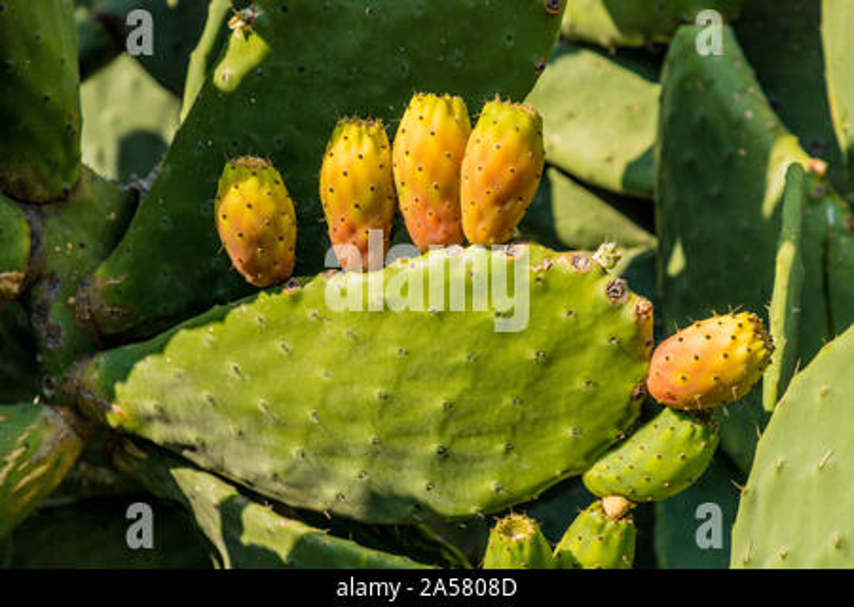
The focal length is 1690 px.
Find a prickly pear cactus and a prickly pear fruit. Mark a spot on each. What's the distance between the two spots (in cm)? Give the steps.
Prickly pear cactus: pixel (393, 387), depth ≈ 92.5 cm
Prickly pear fruit: pixel (431, 167), depth ≈ 89.6 cm
Gap across the image ≈ 12.0 cm
Depth gap = 92.5 − 89.6 = 2.9 cm
Total distance = √(gap across the image² + depth gap²) = √(12.0² + 2.9²) = 12.3 cm
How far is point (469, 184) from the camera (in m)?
0.89
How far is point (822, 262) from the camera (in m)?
1.07
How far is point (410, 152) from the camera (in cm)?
89.3
